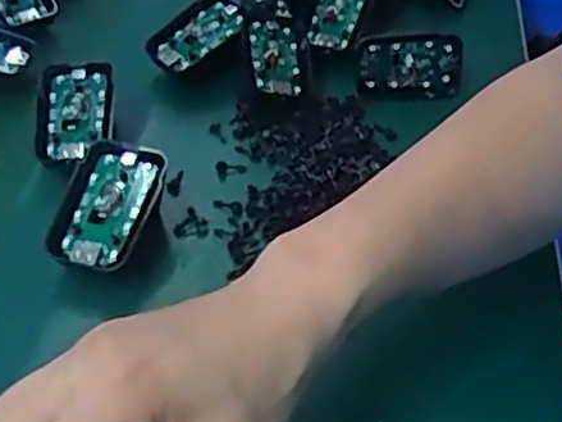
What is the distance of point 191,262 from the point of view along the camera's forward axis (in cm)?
41.3

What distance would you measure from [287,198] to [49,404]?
20.8 cm

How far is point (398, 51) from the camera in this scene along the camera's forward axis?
0.50m

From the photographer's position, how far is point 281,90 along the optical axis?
0.48 meters

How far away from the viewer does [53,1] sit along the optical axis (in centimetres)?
56.7

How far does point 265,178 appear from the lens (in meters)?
0.45

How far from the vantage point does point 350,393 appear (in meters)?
0.34

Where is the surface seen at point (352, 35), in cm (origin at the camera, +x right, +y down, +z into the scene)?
(5.0, -12.2, 54.0)

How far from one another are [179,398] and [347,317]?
0.07 meters

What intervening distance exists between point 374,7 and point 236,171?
0.18m

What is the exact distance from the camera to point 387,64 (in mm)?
506

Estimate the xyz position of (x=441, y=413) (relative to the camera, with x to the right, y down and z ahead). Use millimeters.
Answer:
(70, 88, 348)

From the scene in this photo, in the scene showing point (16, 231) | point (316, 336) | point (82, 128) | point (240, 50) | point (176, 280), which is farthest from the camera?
point (16, 231)

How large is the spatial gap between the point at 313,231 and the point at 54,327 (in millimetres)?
158

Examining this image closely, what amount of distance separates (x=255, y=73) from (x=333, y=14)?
0.311 ft

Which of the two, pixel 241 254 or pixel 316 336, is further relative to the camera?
pixel 241 254

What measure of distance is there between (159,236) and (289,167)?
88mm

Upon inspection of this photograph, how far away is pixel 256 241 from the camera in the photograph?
1.369ft

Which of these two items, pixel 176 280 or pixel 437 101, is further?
pixel 437 101

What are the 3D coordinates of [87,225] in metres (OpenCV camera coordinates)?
(-0.096, 0.007, 0.396)

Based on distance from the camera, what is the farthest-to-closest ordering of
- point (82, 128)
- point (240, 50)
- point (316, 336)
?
point (240, 50), point (82, 128), point (316, 336)

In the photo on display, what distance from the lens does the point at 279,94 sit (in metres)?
0.48
